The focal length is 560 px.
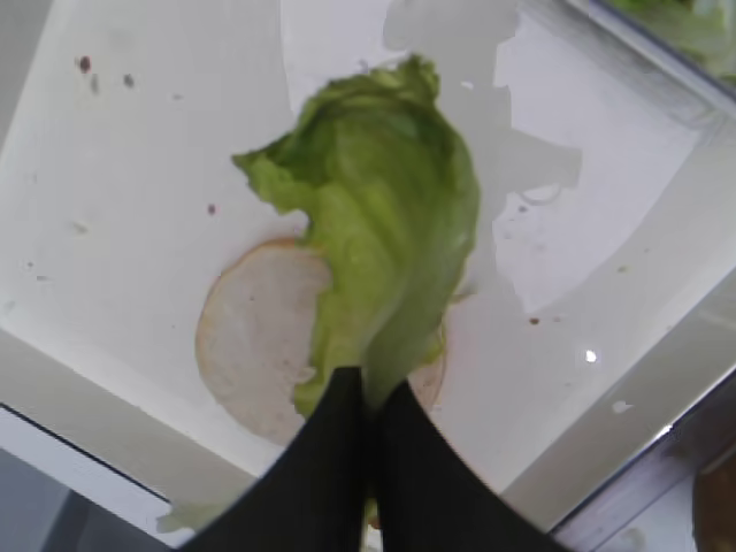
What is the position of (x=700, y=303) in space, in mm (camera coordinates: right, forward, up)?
(112, 192, -15)

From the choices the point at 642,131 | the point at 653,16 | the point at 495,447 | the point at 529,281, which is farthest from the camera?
the point at 495,447

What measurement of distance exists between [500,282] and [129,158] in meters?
0.138

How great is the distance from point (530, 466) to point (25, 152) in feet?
0.738

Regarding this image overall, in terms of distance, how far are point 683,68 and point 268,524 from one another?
0.167 meters

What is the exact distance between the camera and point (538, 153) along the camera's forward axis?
180 millimetres

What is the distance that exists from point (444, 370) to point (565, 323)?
4.6 cm

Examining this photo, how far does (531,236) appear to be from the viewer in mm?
190

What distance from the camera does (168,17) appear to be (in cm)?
18.1

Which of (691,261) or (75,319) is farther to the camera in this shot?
(75,319)

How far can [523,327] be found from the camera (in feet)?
0.666

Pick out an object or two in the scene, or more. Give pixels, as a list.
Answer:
- lettuce (391,220)

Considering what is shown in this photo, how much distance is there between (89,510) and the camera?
0.352m

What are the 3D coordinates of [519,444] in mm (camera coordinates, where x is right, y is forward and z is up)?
(58, 222, -73)

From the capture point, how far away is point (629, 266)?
0.190 meters

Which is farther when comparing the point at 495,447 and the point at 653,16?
the point at 495,447

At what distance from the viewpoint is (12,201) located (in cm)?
21.3

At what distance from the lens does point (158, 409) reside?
0.241 meters
